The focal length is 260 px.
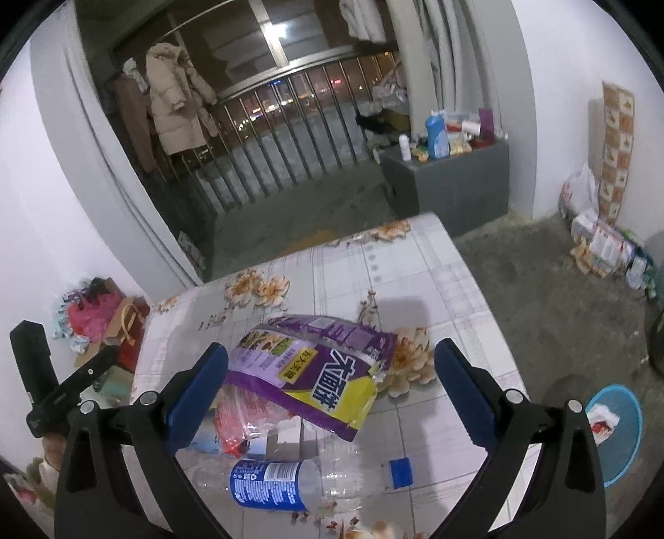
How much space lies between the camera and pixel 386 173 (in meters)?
1.170

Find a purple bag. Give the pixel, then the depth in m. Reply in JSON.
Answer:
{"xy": [315, 373], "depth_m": 0.251}

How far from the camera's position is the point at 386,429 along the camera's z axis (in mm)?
245

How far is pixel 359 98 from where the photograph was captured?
184.1 centimetres

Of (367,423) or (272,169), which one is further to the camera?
(272,169)

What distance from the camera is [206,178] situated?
86.42 inches

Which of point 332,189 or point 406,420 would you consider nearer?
point 406,420

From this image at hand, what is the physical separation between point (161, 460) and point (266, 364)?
0.753ft

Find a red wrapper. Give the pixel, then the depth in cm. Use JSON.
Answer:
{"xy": [245, 419], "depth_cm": 24.1}

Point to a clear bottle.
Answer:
[307, 483]

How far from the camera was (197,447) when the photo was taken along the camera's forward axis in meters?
0.254

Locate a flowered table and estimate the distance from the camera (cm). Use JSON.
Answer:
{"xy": [431, 265], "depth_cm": 39.9}

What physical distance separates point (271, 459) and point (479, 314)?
324 millimetres

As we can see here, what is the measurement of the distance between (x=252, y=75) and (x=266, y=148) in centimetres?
75.1

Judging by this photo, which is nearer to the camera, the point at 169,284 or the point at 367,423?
the point at 367,423

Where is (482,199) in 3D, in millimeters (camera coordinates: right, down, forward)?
(719, -348, 1004)

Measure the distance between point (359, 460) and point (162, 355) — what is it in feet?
1.522

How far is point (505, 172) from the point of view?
929 mm

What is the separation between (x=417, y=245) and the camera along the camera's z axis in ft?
1.433

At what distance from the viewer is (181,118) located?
1306 mm

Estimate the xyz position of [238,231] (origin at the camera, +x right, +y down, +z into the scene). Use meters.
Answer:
(-0.753, -0.347, 2.004)
